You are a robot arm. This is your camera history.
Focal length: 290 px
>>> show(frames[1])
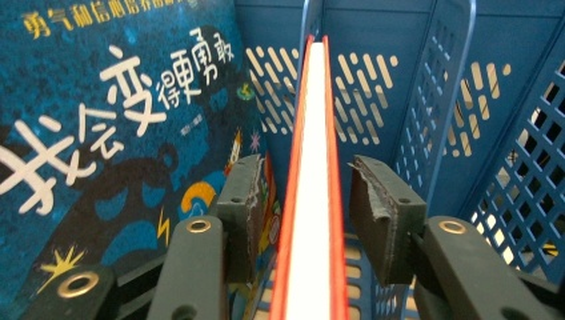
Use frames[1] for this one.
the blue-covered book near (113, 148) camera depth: 12.7 centimeters.
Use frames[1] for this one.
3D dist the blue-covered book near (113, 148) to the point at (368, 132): 21.8 centimeters.
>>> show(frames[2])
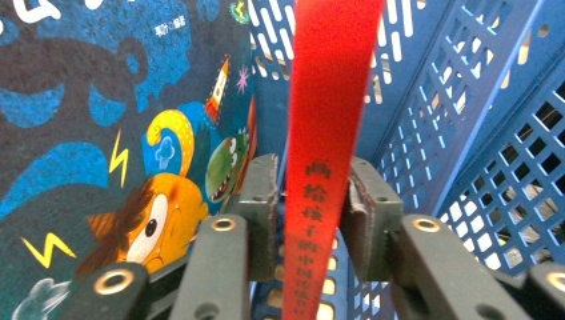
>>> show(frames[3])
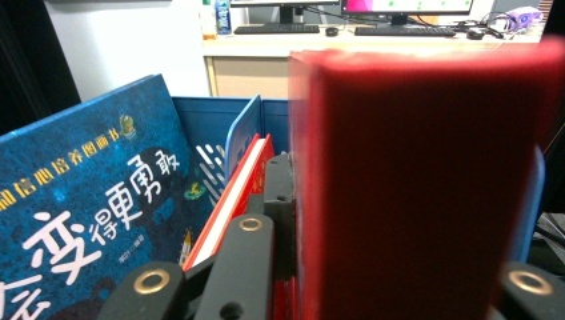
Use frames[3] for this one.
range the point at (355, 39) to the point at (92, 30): 122.4 centimeters.
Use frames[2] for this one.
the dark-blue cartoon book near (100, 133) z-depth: 10.1 centimeters.
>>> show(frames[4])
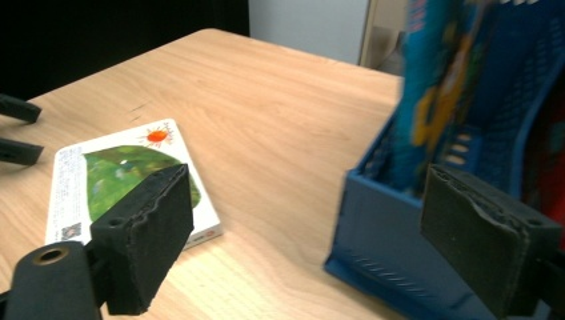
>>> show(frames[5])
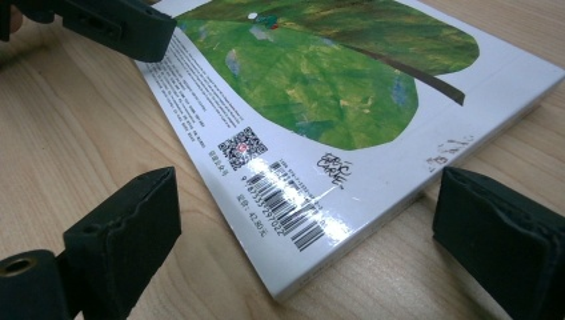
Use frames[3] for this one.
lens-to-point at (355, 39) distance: 130.7 centimeters.
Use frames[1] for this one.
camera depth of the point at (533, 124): 21.2 centimeters.
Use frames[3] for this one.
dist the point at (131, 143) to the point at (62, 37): 163.2 centimeters.
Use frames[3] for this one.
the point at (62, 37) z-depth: 138.4 centimeters.
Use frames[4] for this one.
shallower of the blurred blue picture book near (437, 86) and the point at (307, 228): The blurred blue picture book near (437, 86).
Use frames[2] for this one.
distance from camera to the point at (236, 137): 22.4 centimeters.
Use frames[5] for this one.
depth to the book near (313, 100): 10.3 centimeters.
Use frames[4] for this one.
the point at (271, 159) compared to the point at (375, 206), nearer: The point at (375, 206).
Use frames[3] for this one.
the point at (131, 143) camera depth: 19.1 centimeters.
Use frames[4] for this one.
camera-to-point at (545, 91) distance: 18.8 centimeters.
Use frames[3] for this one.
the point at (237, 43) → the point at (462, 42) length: 96.3 centimeters.
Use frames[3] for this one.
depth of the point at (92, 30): 135.0 centimeters.
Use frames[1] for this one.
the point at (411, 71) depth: 23.4 centimeters.
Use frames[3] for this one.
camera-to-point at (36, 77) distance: 125.7 centimeters.
